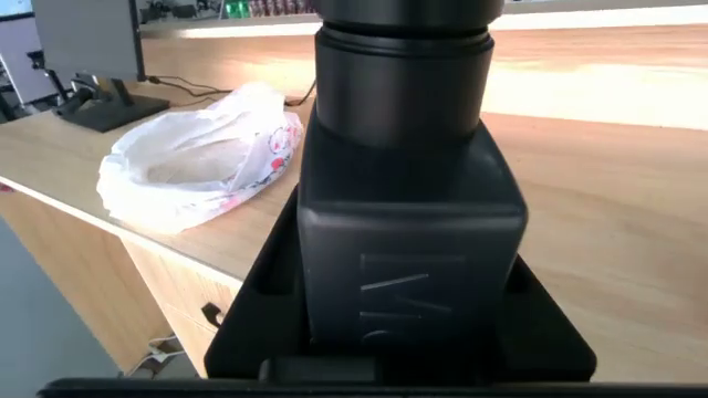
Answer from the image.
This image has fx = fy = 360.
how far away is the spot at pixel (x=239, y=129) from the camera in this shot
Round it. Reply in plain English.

By my estimate, the spot at pixel (x=239, y=129) is 26 inches from the camera.

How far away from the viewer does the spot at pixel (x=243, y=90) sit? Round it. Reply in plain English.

Relative to the camera, the spot at pixel (x=243, y=90) sits at a depth of 26 inches.

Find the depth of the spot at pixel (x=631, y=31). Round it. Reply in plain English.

The camera depth at the spot at pixel (x=631, y=31) is 20 inches.

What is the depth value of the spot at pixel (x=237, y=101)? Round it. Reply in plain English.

The camera is separated from the spot at pixel (x=237, y=101) by 26 inches.

